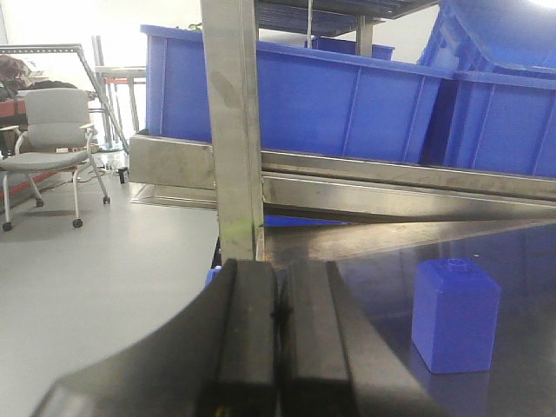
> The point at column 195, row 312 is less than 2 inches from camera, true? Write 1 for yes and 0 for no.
0
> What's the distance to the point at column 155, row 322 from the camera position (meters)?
Looks like 1.626 meters.
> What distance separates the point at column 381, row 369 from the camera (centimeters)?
The point at column 381, row 369 sits about 7.1 centimeters away.
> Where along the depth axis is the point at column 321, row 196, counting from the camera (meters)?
It's 0.611 meters away.
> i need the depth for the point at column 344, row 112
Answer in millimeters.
Depth: 667 millimeters.
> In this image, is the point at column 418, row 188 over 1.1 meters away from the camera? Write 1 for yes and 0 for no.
0
